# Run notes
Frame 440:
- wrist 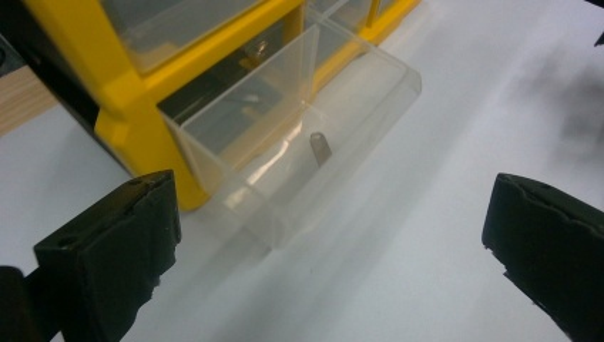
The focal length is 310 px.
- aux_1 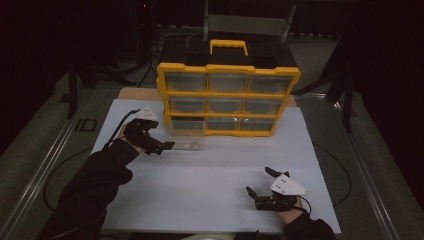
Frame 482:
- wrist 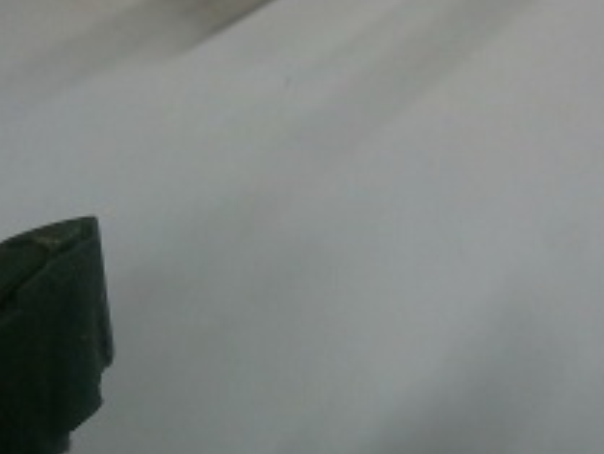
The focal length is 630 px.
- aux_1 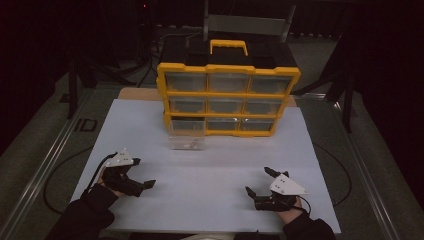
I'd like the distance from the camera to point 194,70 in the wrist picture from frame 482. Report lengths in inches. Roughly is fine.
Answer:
Approximately 8in.
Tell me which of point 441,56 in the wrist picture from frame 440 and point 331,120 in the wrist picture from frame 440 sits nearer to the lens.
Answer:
Pretty sure it's point 331,120 in the wrist picture from frame 440.
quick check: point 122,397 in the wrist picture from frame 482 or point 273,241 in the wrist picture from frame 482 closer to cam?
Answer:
Closer: point 122,397 in the wrist picture from frame 482
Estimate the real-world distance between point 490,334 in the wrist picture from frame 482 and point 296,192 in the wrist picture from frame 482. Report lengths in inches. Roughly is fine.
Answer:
About 3in, straight-line.
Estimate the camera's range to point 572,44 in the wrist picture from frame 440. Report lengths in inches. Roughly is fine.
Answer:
Roughly 14in from the viewpoint.
